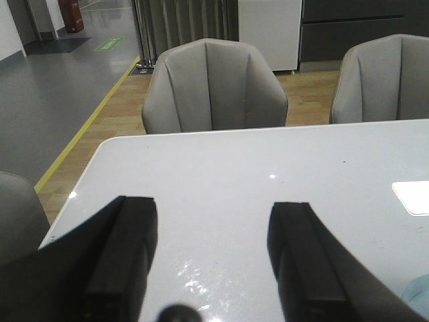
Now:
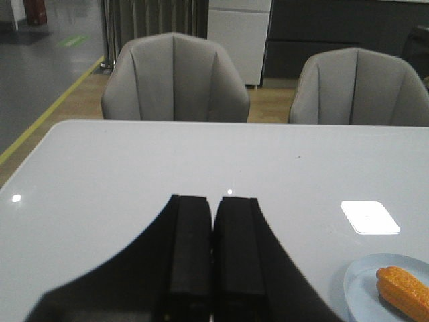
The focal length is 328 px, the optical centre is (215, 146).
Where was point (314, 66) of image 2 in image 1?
[354, 58]
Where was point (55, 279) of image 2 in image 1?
hidden
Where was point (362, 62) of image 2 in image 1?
[407, 49]
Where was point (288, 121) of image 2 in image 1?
[330, 119]
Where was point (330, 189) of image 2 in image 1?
[379, 196]
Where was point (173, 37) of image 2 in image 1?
[205, 44]
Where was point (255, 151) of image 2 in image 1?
[297, 158]
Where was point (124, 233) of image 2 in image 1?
[174, 254]
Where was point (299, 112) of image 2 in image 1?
[341, 108]
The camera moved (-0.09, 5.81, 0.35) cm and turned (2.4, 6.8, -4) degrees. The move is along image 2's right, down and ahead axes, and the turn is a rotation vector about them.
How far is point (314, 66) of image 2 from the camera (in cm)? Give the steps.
Match in image 1: (354, 58)
Lens distortion: small
Without the rotation = (354, 58) rotated by (-2.4, -6.8, 4) degrees = (314, 84)
Shift in y = 84 - 66 = 18 px
Pixels from centre = 84 - 146 = -62 px
Depth = (focal length * move down - pixels from centre * move ahead) / shift = (328 * 5.81 - (-62) * 0.35) / 18 = (1905.68 - (-21.7)) / 18 = 1927.38 / 18 = 107.1 cm
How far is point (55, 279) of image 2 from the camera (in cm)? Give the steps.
Match in image 1: hidden, so can't triangulate
Estimated depth ~ 46.1 cm
